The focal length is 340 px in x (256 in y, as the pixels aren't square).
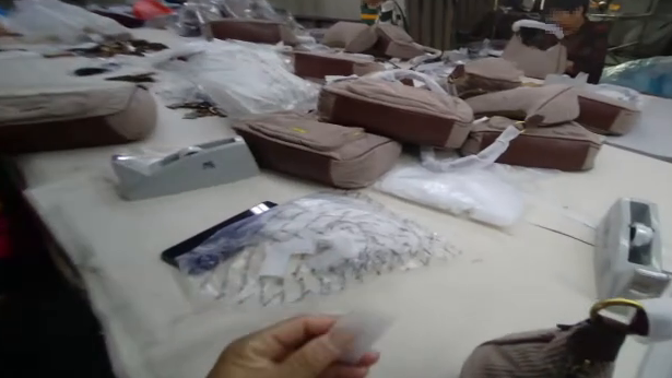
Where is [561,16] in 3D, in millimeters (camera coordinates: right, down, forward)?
(1054, -1130, 1341)

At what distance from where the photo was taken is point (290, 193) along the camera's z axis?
0.728 metres

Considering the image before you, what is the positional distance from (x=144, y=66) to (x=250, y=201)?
1414mm

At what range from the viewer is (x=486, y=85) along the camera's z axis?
0.820 metres

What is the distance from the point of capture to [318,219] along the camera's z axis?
526mm

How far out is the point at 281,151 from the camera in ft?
2.656

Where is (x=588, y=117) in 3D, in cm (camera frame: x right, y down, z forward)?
(68.2, -26.3, 77.5)

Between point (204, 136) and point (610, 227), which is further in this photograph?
point (204, 136)

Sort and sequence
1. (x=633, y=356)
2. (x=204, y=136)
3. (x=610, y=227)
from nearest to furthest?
(x=633, y=356)
(x=610, y=227)
(x=204, y=136)

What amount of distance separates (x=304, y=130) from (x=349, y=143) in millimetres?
101

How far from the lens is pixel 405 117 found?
72.2cm

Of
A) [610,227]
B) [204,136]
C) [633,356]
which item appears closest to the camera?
[633,356]

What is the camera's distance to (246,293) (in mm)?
522

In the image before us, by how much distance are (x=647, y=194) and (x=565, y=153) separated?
0.209 metres

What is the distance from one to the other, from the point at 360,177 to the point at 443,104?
0.898 feet

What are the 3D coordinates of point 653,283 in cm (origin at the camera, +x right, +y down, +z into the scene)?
(36.8, 15.8, 32.3)

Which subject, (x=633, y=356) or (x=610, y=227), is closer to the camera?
(x=633, y=356)

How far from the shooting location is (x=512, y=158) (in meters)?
0.658

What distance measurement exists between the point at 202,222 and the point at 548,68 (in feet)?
4.970

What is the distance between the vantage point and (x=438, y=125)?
2.292 ft

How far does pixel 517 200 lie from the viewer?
580 millimetres

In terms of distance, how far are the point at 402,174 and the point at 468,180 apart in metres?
0.139
